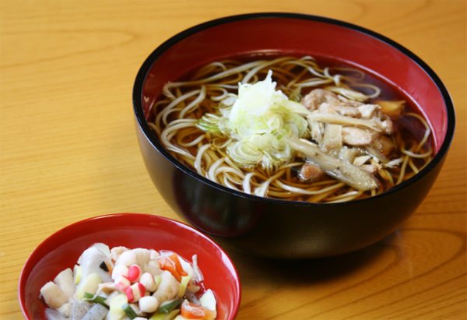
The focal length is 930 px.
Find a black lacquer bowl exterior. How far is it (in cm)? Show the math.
Pixel: (273, 214)
Edges: (135, 116), (444, 156)
Size in the image = sqrt((444 - 135)**2 + (156 - 116)**2) = 312 px
True size ~ 16.6 cm
Depth = focal length * true size / size in the image = 930 * 16.6 / 312 = 49.5 cm
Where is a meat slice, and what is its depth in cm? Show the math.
Pixel: (319, 99)
Edges: (300, 101), (337, 96)
Size in the image = sqrt((337 - 300)**2 + (101 - 96)**2) = 37 px
True size ~ 2.3 cm
Depth = focal length * true size / size in the image = 930 * 2.3 / 37 = 57.8 cm
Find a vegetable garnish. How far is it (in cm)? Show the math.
Pixel: (258, 124)
Edges: (197, 124), (307, 124)
Size in the image = 307 - 197 = 110 px
True size ~ 6.4 cm
Depth = focal length * true size / size in the image = 930 * 6.4 / 110 = 54.1 cm
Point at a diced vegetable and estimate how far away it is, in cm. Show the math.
Pixel: (172, 265)
Edges: (163, 255), (182, 275)
Size in the image = sqrt((182 - 163)**2 + (275 - 255)**2) = 28 px
True size ~ 1.4 cm
Depth = focal length * true size / size in the image = 930 * 1.4 / 28 = 46.5 cm
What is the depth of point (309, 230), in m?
0.47
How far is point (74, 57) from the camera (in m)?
0.68
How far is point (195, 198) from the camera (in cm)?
48.3
